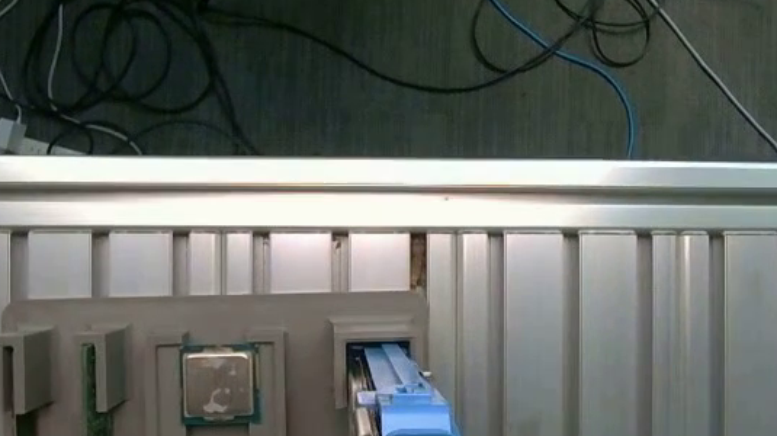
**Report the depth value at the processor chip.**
26.4 cm

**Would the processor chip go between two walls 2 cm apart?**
no

